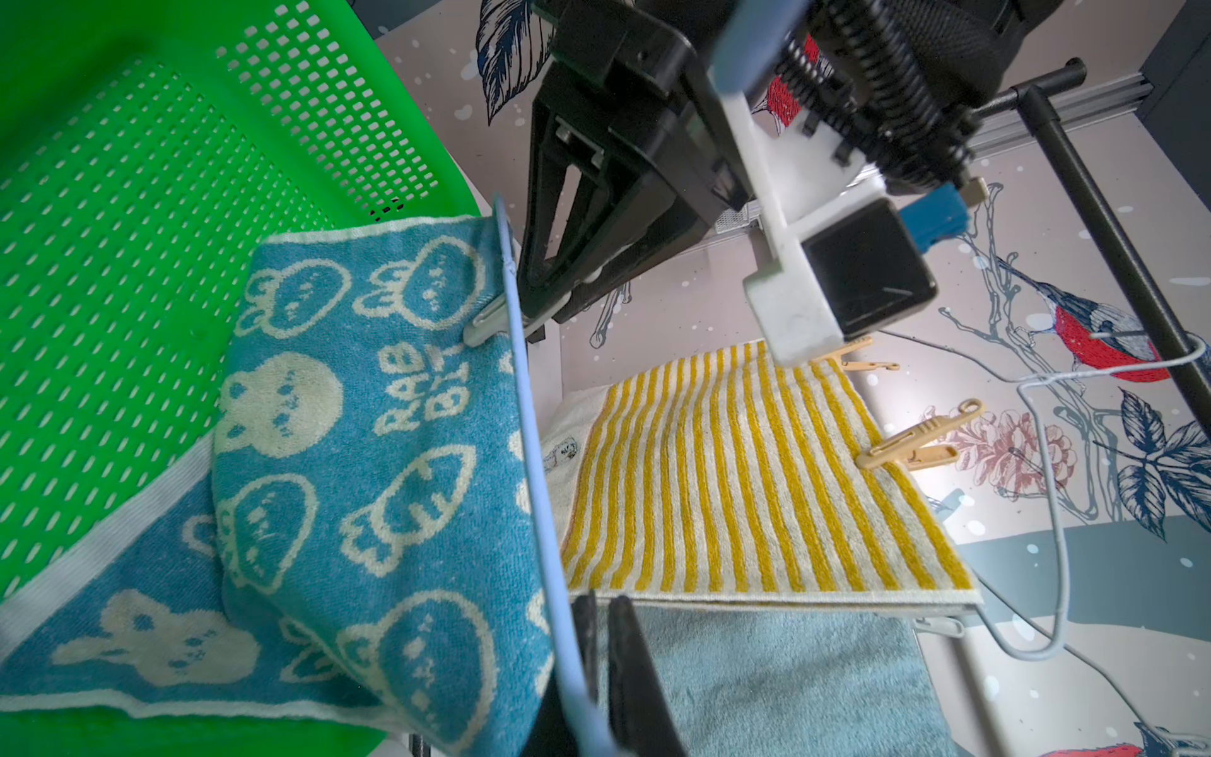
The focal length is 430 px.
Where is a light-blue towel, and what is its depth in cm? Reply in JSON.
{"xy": [372, 545], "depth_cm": 17.1}
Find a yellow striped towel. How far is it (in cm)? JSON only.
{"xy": [716, 500], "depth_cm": 31.5}
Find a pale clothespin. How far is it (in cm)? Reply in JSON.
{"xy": [906, 448], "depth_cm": 27.9}
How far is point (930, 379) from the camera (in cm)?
61.4
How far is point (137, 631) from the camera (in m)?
0.176
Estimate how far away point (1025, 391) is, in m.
0.570
